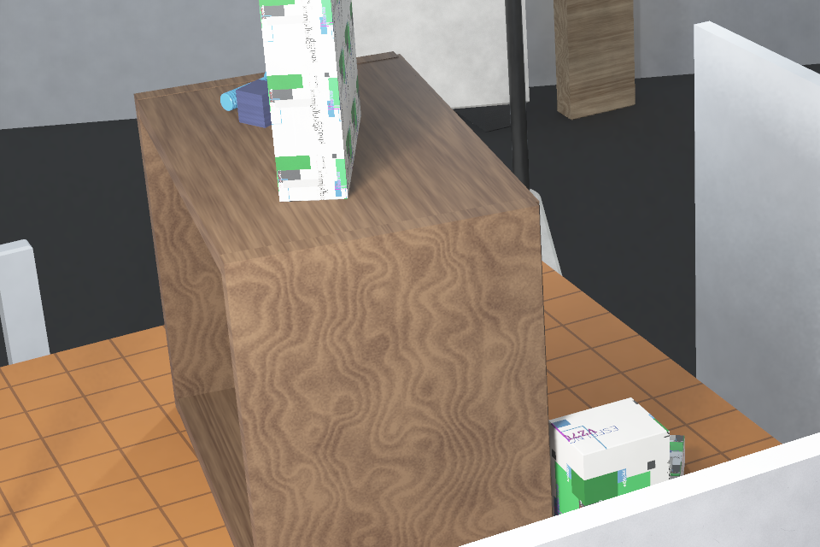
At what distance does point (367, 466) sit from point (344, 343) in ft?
0.355

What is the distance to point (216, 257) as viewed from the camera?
4.775 feet

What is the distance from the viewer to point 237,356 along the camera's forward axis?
1.455 metres

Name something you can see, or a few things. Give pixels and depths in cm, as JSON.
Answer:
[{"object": "cube", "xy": [254, 103], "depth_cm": 165.6}]

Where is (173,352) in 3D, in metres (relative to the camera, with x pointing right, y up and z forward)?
(-0.218, -0.073, 1.847)

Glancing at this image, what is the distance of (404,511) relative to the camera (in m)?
1.551

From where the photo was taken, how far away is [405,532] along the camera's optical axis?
5.116ft

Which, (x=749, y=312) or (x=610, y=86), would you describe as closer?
(x=749, y=312)

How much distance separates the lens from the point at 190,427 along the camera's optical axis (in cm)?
181.7

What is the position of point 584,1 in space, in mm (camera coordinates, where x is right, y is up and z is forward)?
(427, 665, 4901)

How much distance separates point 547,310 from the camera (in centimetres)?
201.7

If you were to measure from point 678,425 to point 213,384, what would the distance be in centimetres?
43.2

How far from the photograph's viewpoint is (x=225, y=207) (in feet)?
4.972

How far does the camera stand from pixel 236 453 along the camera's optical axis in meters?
1.770

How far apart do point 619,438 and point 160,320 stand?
2695 millimetres

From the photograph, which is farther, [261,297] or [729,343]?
[729,343]

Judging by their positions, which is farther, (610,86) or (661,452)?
(610,86)

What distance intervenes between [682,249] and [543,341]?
281.1 cm
